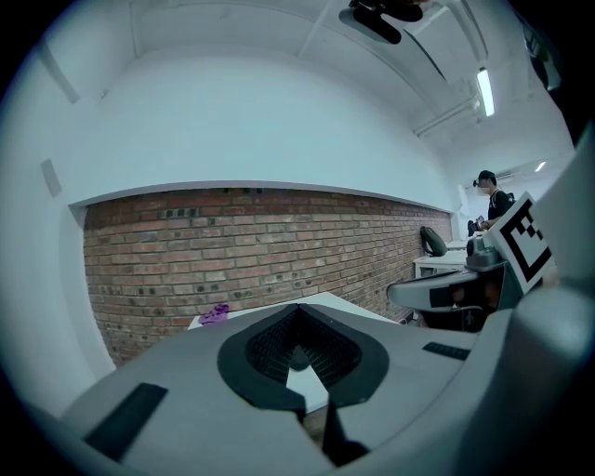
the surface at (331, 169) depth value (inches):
33
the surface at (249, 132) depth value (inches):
26
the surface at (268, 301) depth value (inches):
30
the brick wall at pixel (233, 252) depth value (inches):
28
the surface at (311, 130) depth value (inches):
32
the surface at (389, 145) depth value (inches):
48
